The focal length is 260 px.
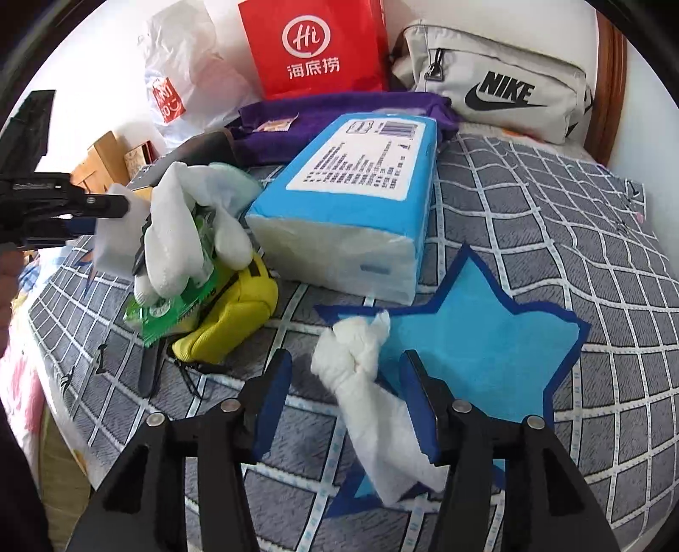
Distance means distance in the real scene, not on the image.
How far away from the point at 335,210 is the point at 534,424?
116mm

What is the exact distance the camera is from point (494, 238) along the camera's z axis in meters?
0.167

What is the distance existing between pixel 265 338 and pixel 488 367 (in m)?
0.119

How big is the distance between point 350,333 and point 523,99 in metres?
0.433

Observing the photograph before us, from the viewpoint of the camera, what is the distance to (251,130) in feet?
1.167

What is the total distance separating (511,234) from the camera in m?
0.163

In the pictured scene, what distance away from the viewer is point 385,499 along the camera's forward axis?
0.268ft

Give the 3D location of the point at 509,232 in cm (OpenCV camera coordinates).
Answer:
(12.3, -4.2, 16.5)

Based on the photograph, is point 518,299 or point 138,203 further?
point 138,203

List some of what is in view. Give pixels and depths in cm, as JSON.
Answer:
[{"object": "green packet", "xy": [170, 310], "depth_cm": 10.2}, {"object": "yellow pouch", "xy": [229, 323], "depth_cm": 11.3}, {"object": "grey Nike bag", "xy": [497, 94], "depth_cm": 26.1}, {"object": "white glove", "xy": [178, 238], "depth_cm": 9.2}, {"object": "crumpled white tissue", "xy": [361, 374], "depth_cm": 11.0}, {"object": "blue tissue pack", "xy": [352, 204], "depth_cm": 11.5}]

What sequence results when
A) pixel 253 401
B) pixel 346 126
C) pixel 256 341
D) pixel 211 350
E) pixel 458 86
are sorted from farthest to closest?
pixel 458 86 > pixel 346 126 > pixel 256 341 > pixel 211 350 > pixel 253 401

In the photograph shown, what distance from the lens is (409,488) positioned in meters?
0.083

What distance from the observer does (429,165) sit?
13.9 centimetres

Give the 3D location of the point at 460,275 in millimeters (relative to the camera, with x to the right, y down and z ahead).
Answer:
(71, -9, 151)

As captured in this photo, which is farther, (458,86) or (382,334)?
(458,86)

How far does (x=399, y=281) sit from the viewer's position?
0.129 meters

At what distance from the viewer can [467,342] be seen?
0.123 meters

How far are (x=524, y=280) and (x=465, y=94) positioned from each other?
336 millimetres
